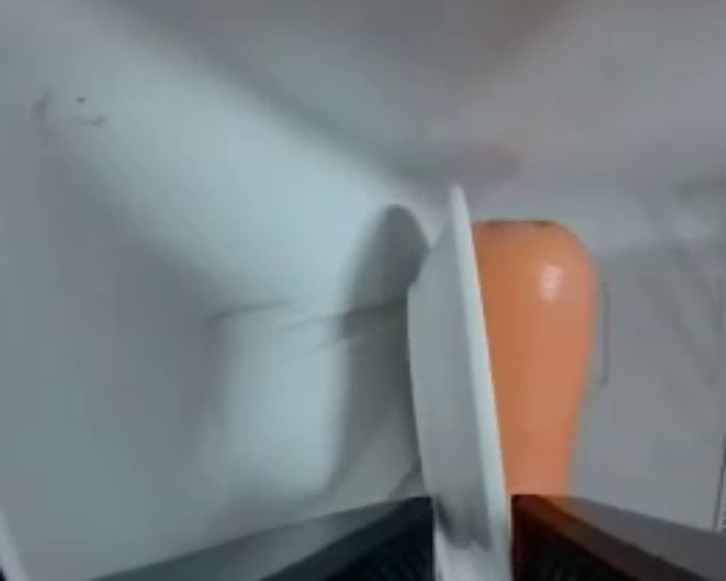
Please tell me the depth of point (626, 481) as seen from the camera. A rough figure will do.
roughly 17 cm
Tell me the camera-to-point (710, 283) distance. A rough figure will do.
roughly 14 cm
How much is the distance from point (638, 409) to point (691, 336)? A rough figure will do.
roughly 4 cm
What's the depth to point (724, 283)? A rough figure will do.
roughly 14 cm
